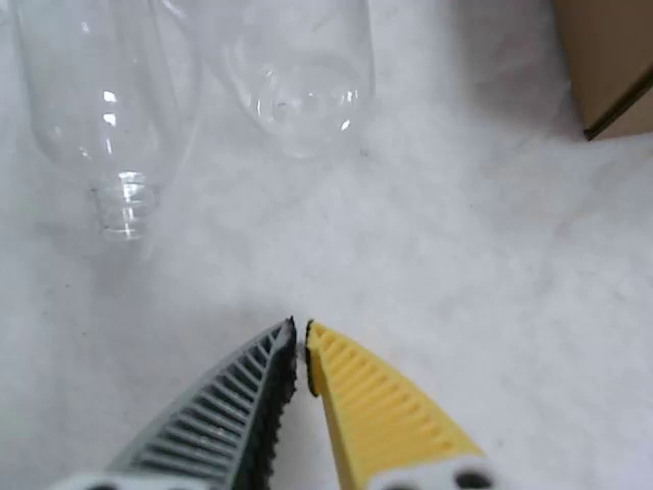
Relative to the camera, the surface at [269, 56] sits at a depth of 17.5 centimetres.
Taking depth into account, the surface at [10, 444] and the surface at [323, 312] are 11.7 centimetres apart.
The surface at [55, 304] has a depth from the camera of 16.5 centimetres.
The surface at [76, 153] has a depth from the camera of 17.3 centimetres.
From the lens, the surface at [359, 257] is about 15.6 centimetres away.
